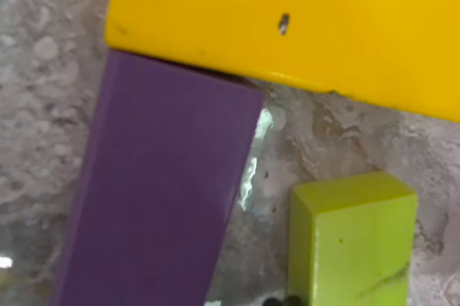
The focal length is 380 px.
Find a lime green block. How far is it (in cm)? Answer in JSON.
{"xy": [352, 217], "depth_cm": 8.9}
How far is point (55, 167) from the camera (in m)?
0.08
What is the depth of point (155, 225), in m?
0.07
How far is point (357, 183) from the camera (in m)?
0.10
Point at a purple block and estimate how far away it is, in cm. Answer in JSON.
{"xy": [177, 115], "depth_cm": 6.8}
